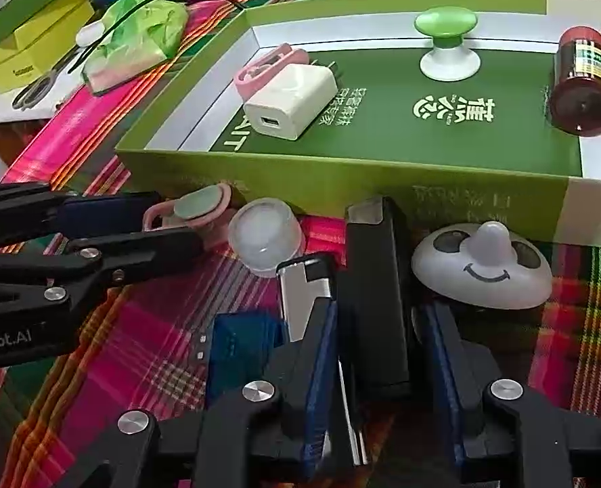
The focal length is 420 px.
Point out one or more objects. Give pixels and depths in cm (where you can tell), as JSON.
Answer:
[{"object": "white smiley knob", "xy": [481, 267], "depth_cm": 11.1}, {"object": "silver lighter", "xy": [305, 294]}, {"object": "black bar", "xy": [376, 294], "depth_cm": 11.5}, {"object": "blue USB stick", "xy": [241, 348], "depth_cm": 13.4}, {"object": "green box", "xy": [312, 179], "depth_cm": 15.1}]

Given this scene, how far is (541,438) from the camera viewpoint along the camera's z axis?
0.06m

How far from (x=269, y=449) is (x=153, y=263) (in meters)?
0.10

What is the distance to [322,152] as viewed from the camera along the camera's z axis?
19.3 cm

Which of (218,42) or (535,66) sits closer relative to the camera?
(535,66)

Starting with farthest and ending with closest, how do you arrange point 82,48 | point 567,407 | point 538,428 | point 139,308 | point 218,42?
point 82,48
point 218,42
point 139,308
point 567,407
point 538,428

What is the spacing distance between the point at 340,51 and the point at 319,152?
9.6 centimetres

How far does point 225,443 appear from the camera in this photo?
69 millimetres

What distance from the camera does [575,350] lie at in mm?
106

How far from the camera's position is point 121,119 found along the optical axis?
0.988 feet

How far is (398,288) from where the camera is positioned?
11.4 cm

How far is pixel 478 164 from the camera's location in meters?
0.16

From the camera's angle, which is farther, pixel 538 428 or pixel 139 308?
pixel 139 308

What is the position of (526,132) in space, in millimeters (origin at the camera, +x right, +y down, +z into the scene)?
(99, -48, 159)

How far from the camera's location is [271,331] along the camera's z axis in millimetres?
136

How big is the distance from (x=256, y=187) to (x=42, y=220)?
10.4 cm

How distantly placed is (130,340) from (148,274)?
0.137ft

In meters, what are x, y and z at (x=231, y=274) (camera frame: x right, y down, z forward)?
(-0.029, 0.013, 0.172)
